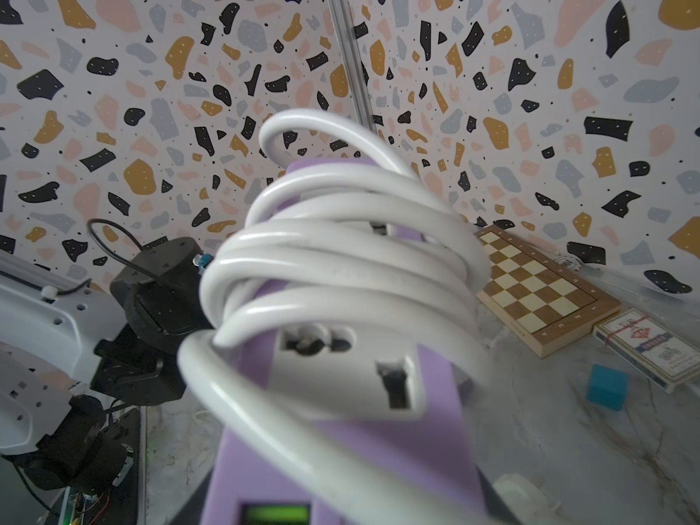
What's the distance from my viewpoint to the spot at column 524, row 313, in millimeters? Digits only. 419
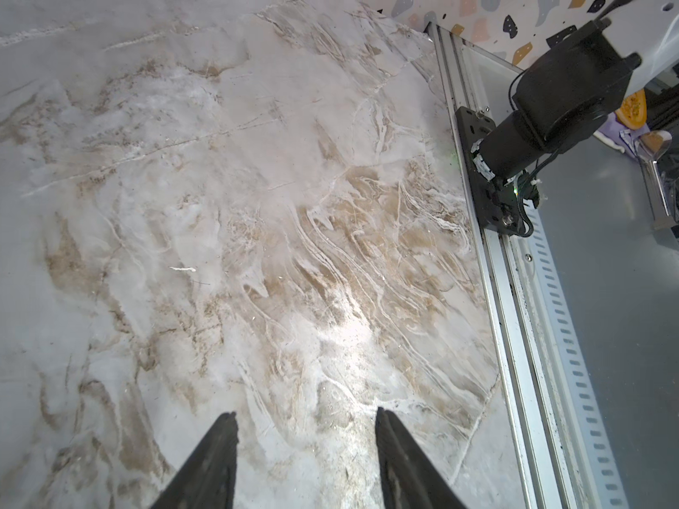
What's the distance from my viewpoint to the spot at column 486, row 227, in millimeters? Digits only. 385
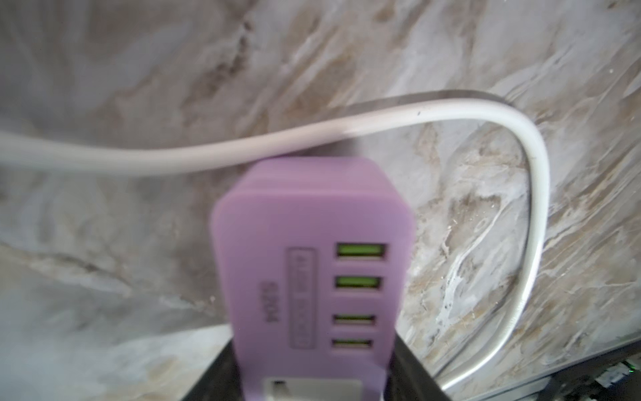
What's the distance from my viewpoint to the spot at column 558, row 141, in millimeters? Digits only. 114
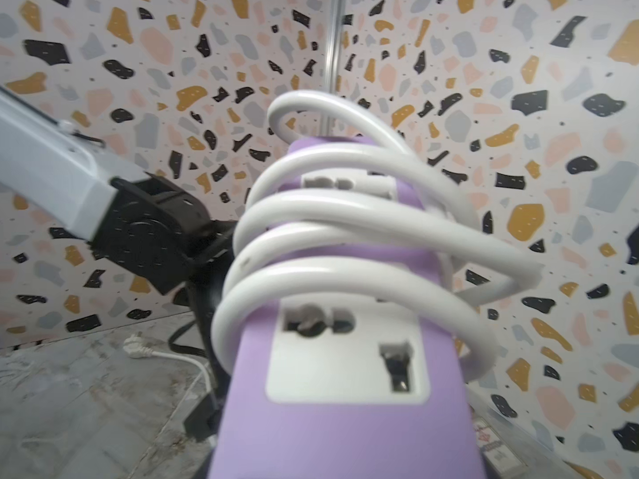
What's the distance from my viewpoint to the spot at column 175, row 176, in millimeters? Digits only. 734
